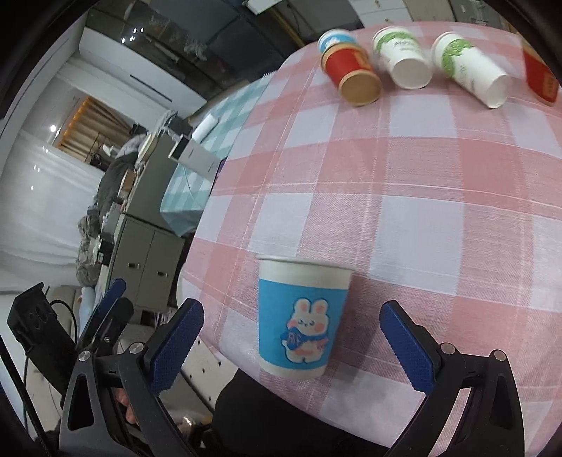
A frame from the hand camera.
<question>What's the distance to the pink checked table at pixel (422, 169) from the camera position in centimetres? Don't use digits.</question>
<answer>seventeen centimetres</answer>
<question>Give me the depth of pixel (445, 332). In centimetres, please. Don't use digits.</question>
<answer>twelve centimetres</answer>
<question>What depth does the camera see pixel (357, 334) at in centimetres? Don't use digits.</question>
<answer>sixteen centimetres</answer>
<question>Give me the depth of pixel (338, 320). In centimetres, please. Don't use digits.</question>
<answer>fourteen centimetres</answer>
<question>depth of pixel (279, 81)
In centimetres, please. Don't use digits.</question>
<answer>forty-one centimetres</answer>
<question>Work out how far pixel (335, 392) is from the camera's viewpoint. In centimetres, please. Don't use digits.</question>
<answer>fifteen centimetres</answer>
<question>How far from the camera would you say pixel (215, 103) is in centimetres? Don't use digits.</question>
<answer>two hundred fifty centimetres</answer>
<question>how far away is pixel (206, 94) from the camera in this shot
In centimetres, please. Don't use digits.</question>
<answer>two hundred forty centimetres</answer>
